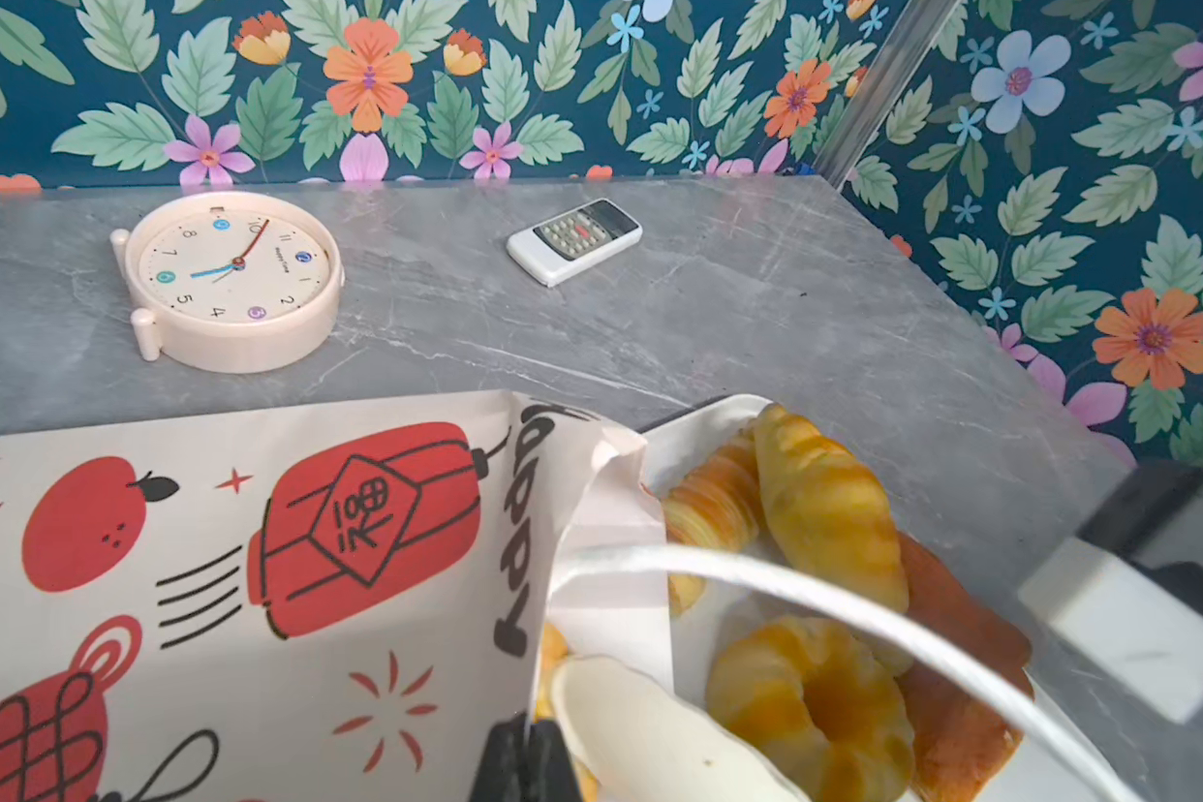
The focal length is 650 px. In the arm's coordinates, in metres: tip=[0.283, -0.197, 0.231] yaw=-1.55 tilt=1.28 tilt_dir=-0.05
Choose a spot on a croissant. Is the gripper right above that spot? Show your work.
Croissant: at (822, 493)
Where the gripper would land: below the image
Error right in the image ≈ 0.198 m
Error up in the image ≈ 0.180 m
Image right, in the arm's axes = (cos(yaw), sin(yaw)) = (cos(-1.55), sin(-1.55)) = (0.021, -1.000)
Image up, in the arm's axes = (-sin(yaw), cos(yaw)) = (1.000, 0.021)
Move = error right * image right + error up * image up = 0.198 * (0.021, -1.000) + 0.180 * (1.000, 0.021) = (0.184, -0.194) m
Target = tip + move = (0.283, -0.197) + (0.184, -0.194) = (0.467, -0.391) m
Length of the move = sqrt(0.184^2 + (-0.194)^2) = 0.267 m
Lined up (within 0.02 m)? 0.267 >= 0.02, so no
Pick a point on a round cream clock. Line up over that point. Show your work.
Round cream clock: at (229, 263)
Where the gripper would land: below the image
Error right in the image ≈ -0.147 m
Error up in the image ≈ 0.315 m
Image right, in the arm's axes = (cos(yaw), sin(yaw)) = (cos(-1.55), sin(-1.55)) = (0.021, -1.000)
Image up, in the arm's axes = (-sin(yaw), cos(yaw)) = (1.000, 0.021)
Move = error right * image right + error up * image up = -0.147 * (0.021, -1.000) + 0.315 * (1.000, 0.021) = (0.312, 0.154) m
Target = tip + move = (0.283, -0.197) + (0.312, 0.154) = (0.595, -0.043) m
Length of the move = sqrt(0.312^2 + 0.154^2) = 0.348 m
Lined up to begin with (within 0.02 m)? 0.348 >= 0.02, so no
